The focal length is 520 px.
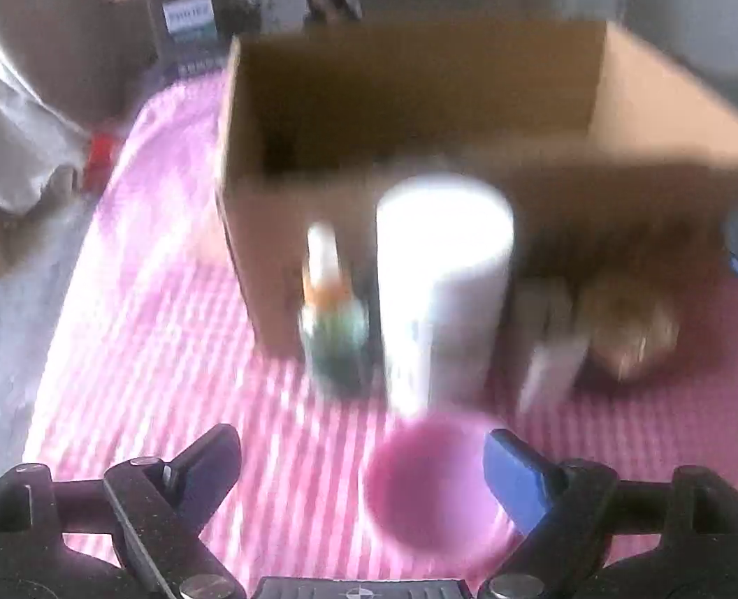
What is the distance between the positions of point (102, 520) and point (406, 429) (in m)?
0.15

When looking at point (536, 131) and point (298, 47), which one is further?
point (536, 131)

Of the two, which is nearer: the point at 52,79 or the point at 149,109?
the point at 149,109

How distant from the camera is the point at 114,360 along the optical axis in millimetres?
273

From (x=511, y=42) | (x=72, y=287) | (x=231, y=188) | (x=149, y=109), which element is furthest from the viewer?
(x=149, y=109)

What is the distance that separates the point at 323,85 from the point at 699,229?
270mm

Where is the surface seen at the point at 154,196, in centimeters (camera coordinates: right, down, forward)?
(-16.8, -8.1, 38.0)

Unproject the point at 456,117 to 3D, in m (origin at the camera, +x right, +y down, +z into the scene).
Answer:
(0.070, -0.145, 0.396)

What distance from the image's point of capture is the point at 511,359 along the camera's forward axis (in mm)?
240

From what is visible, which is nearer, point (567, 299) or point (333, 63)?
point (567, 299)

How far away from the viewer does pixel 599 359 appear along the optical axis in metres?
0.22

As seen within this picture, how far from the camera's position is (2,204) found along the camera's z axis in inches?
41.18

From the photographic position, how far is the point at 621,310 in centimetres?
22.9

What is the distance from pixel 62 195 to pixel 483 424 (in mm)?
1288

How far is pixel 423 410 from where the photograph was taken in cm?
22.8

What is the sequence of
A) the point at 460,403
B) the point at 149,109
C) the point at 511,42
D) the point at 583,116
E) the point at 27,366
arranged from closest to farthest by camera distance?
the point at 460,403 → the point at 511,42 → the point at 583,116 → the point at 149,109 → the point at 27,366

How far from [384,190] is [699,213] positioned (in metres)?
0.17

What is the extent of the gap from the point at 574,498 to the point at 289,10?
103.0cm

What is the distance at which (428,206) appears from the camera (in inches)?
7.43

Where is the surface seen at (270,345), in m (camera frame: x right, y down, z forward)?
(-0.048, 0.022, 0.255)

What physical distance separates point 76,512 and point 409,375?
0.15 m

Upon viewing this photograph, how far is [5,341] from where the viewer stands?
0.86m

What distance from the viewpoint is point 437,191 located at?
7.68 inches
